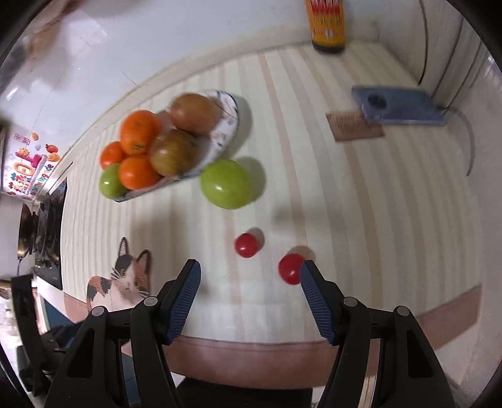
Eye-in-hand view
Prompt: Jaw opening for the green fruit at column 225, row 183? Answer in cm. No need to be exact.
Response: Roughly 5 centimetres.

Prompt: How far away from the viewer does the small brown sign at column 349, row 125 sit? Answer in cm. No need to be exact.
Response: Roughly 21 centimetres.

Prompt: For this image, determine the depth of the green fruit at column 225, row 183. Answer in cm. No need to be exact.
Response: I'd say 19 centimetres.

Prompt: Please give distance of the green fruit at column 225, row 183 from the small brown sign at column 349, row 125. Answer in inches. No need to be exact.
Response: It's about 7 inches.

